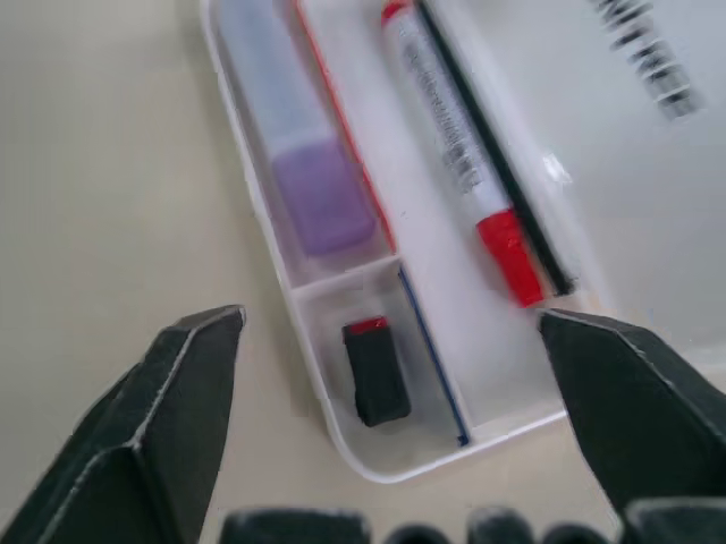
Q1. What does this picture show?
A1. A gripper is held over a white compartmented case containing a red-capped marker, a purple and translucent item, and a small dark block.

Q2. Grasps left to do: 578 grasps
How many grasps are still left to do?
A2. There are 578 grasps left to do.

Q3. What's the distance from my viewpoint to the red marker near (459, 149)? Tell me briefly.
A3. Around 16.0 cm.

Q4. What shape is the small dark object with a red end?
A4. A rectangular block

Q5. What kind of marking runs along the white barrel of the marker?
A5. Dark printed lettering

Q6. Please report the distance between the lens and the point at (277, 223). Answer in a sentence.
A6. The point at (277, 223) sits about 15.8 cm away.

